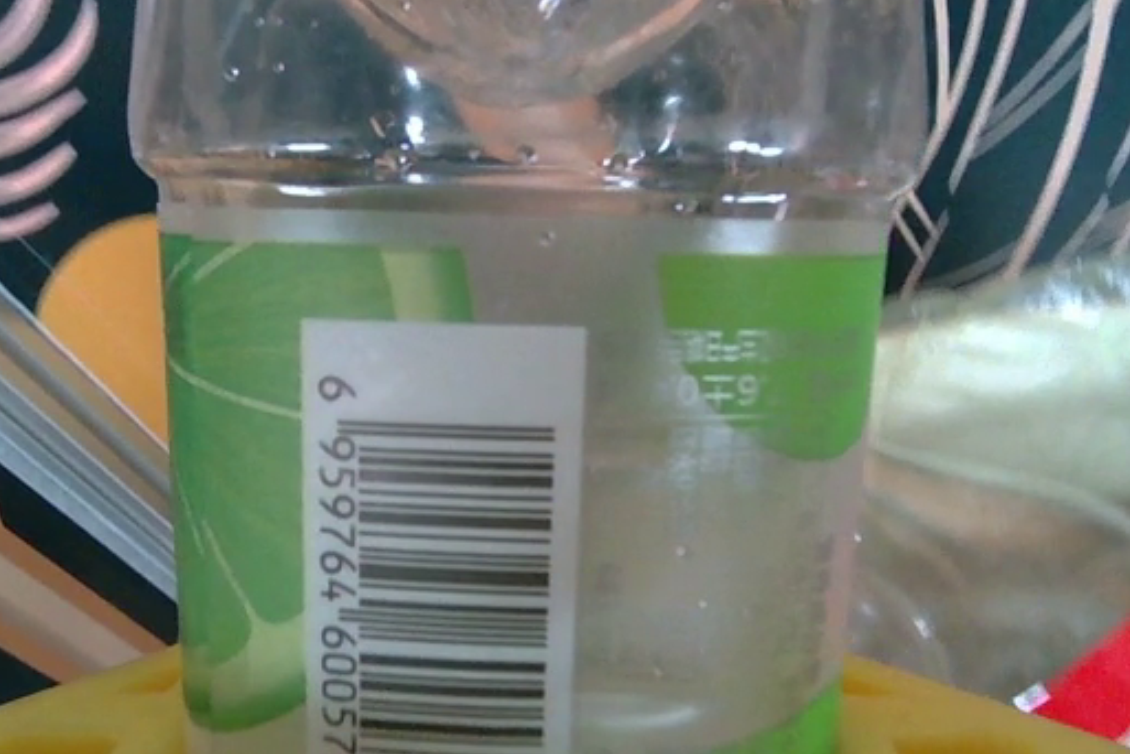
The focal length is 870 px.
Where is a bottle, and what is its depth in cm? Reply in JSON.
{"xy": [527, 142], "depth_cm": 5.8}
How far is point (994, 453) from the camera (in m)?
0.199
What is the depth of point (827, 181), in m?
0.061
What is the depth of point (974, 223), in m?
0.304
